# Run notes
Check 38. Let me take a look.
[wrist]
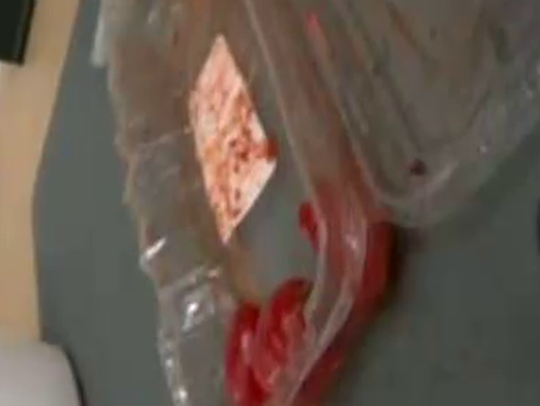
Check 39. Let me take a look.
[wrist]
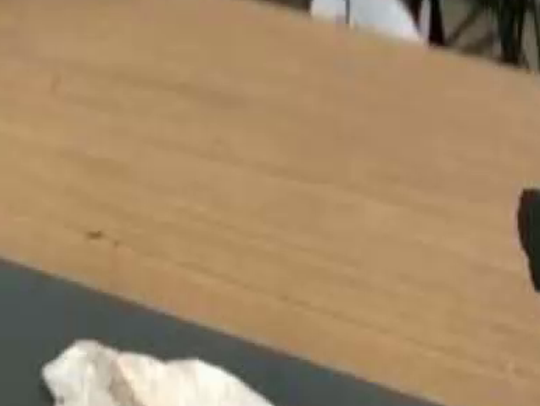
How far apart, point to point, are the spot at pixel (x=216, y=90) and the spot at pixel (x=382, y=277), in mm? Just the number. 140
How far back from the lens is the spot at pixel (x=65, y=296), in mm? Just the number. 271
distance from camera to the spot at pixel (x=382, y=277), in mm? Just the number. 314
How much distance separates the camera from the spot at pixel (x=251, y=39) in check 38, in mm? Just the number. 265
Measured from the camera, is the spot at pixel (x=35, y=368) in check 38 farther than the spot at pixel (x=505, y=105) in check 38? Yes
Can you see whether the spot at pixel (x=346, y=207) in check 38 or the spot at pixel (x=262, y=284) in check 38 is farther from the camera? spot at pixel (x=262, y=284) in check 38
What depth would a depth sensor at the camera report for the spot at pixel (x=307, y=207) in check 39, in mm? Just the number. 338
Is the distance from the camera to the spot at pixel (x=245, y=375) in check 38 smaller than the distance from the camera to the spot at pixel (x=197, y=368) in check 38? Yes
